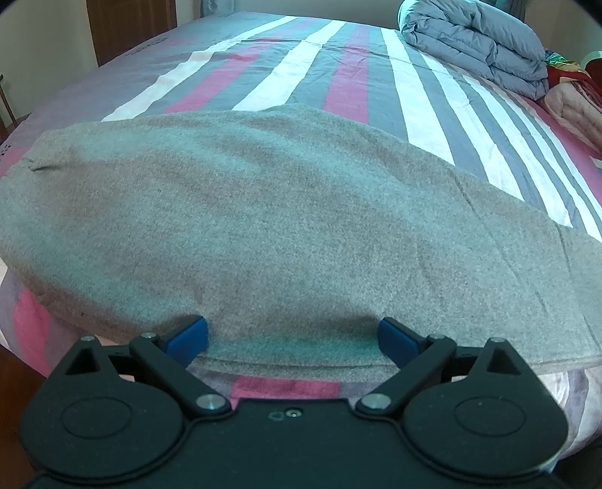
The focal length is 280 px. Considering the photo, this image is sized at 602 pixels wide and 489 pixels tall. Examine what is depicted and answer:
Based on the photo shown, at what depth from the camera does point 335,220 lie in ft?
0.600

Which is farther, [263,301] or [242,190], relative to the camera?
[242,190]

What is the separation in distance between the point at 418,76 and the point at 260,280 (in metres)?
0.538

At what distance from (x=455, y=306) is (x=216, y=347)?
0.486 feet

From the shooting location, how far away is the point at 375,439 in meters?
0.047

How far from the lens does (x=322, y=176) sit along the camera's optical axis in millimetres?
204

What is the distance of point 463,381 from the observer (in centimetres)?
6.0

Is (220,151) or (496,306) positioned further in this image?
(220,151)

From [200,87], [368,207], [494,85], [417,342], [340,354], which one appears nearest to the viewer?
[417,342]

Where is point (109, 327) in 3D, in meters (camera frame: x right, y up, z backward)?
(-0.110, -0.044, -0.136)

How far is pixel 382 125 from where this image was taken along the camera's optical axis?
0.294m

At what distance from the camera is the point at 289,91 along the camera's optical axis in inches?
13.12

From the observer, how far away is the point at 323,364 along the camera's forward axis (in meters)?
0.138

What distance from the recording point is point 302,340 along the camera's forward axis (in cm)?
14.3

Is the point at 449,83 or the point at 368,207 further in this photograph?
the point at 449,83

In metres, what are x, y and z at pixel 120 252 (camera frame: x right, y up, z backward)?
(-0.115, 0.002, -0.160)

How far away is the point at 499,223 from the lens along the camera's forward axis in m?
0.203

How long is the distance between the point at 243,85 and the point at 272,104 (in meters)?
0.085

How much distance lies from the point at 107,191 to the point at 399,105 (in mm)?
375

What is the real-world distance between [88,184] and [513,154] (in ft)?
1.766

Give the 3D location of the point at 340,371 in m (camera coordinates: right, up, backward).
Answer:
(0.025, -0.062, -0.137)

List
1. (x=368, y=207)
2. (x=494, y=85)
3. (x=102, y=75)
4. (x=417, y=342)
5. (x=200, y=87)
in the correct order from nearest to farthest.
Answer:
(x=417, y=342) < (x=368, y=207) < (x=200, y=87) < (x=102, y=75) < (x=494, y=85)

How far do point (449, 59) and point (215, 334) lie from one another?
0.952 m
